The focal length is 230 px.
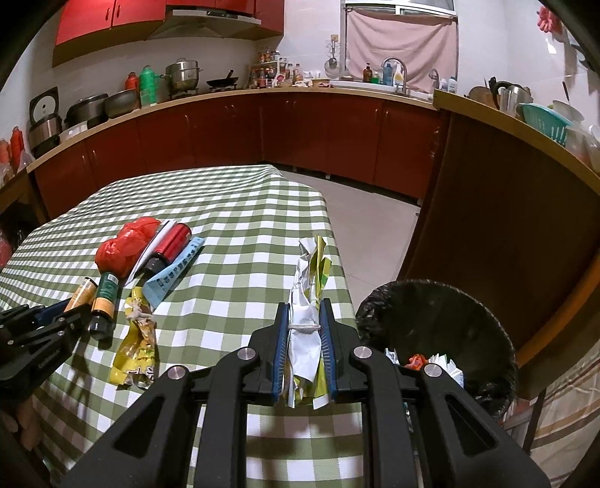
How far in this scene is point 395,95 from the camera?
115.0cm

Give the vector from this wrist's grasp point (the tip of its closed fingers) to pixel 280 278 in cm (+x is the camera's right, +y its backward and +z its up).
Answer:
(-2.1, -6.4, 1.5)

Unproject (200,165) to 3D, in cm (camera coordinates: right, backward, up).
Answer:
(-73.7, -143.5, 62.3)

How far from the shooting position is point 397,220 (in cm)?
140.6

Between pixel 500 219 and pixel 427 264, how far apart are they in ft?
0.79

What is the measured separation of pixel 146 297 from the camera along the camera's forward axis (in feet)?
0.52

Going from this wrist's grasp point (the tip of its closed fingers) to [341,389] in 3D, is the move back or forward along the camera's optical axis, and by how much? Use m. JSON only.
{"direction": "back", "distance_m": 0.066}

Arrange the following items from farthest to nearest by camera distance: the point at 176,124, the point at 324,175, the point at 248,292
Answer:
the point at 324,175, the point at 176,124, the point at 248,292

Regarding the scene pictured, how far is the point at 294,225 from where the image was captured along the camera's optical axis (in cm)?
25.7

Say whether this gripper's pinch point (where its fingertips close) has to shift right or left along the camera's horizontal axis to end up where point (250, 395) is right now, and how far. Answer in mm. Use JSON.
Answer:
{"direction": "left", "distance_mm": 19}

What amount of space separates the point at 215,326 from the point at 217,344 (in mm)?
15

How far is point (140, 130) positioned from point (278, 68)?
149.9cm

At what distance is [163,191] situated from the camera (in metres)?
0.39

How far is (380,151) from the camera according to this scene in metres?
1.45

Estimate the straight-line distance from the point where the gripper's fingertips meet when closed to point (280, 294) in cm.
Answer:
5.6

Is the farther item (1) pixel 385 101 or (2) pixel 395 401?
(1) pixel 385 101

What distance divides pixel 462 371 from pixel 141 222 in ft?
1.51

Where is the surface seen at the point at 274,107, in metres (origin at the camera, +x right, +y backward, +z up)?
(-0.246, -1.623, 1.200)

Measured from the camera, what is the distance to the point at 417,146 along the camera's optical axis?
1297 millimetres

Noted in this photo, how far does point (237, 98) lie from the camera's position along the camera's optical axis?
56.73 inches

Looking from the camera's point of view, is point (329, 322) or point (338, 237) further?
point (338, 237)

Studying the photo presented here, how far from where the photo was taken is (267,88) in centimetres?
153.0

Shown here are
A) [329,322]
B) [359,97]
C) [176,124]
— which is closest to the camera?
[329,322]

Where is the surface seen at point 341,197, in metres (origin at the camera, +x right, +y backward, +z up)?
(0.269, -1.616, 0.403)

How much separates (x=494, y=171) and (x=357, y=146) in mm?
1316

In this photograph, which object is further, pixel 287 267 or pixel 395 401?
pixel 287 267

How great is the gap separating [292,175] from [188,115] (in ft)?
3.25
